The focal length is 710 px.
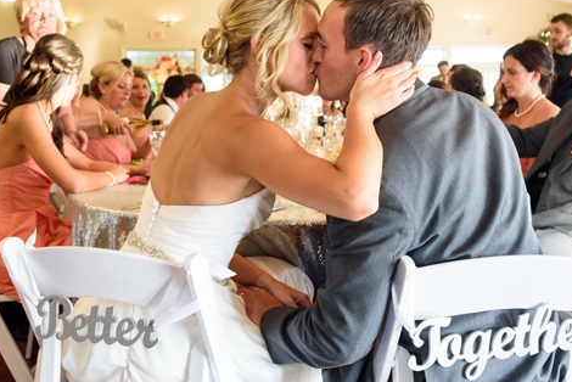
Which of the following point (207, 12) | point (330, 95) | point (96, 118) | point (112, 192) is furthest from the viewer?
point (207, 12)

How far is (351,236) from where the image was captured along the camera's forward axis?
138 cm

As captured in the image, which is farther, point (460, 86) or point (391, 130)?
point (460, 86)

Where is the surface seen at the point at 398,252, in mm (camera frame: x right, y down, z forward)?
(213, 116, 1357)

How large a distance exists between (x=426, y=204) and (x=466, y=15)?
506 inches

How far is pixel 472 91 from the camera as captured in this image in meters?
4.17

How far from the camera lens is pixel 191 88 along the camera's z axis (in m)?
6.65

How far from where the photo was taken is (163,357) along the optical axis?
58.4 inches

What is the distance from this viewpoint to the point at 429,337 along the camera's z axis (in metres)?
1.37

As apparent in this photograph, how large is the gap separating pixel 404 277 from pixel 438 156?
0.27m

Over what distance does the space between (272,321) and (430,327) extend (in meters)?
0.35

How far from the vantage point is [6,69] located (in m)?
3.49

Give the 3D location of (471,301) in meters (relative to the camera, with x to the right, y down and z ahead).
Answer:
(0.33, 0.20, 1.30)

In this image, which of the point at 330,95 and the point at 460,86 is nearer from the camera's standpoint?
the point at 330,95

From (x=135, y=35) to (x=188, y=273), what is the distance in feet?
41.2

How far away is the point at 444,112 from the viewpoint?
1446 mm

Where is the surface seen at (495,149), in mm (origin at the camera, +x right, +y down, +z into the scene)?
(430, -87, 1463)

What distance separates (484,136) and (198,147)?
620mm

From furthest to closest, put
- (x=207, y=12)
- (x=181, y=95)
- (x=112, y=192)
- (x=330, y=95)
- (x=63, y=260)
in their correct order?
1. (x=207, y=12)
2. (x=181, y=95)
3. (x=112, y=192)
4. (x=330, y=95)
5. (x=63, y=260)

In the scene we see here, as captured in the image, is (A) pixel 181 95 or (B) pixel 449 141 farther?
(A) pixel 181 95

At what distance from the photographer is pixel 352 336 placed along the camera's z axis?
1.39 meters

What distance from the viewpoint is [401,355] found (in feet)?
4.73

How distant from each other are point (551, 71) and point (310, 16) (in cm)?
213
